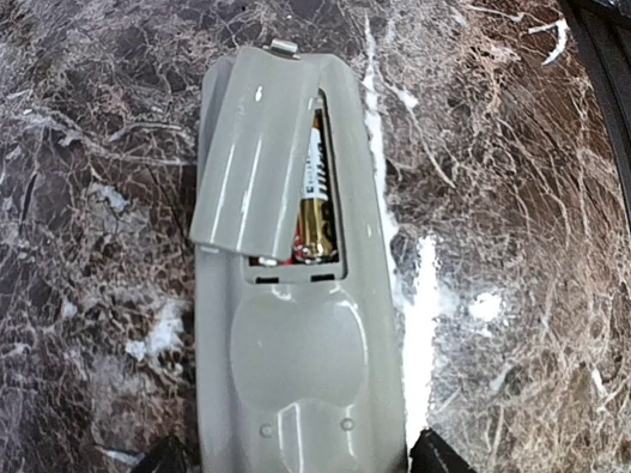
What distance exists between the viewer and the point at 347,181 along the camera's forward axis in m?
0.104

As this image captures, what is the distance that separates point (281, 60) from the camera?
4.09 inches

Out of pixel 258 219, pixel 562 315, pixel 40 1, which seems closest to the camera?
pixel 258 219

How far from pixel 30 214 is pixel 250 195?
0.265ft

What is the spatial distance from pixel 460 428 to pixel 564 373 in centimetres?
4.2

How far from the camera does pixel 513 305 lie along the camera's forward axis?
4.71 inches

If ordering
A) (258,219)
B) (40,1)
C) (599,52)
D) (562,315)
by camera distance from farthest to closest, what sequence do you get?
(599,52) > (40,1) > (562,315) > (258,219)

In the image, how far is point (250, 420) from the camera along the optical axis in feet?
0.265

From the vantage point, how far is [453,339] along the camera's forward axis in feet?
0.374

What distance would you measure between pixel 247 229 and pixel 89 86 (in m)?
0.098

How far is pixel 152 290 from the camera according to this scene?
4.30 inches

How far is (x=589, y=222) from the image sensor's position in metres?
0.135

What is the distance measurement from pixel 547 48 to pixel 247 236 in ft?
0.593

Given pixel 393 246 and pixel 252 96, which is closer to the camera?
pixel 252 96

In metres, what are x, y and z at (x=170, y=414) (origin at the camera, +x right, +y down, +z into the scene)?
(-0.038, 0.048, 0.098)

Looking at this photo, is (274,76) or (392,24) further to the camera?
(392,24)

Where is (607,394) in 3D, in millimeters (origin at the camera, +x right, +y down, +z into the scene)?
(103, 55, 112)

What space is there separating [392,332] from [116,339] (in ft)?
0.244

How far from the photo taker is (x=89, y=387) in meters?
0.097

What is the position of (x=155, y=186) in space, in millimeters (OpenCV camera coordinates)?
(-50, -16, 121)

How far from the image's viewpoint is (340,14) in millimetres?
157

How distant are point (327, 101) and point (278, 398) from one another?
3.12 inches

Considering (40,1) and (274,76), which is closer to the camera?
(274,76)
